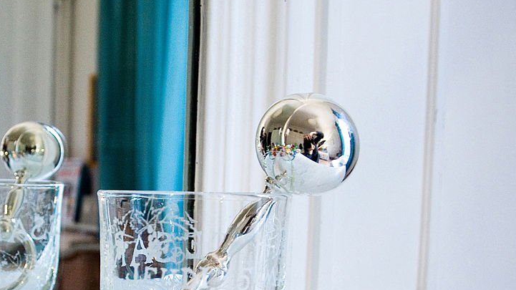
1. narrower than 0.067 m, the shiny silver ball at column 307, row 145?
yes
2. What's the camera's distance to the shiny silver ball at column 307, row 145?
approx. 0.488 m
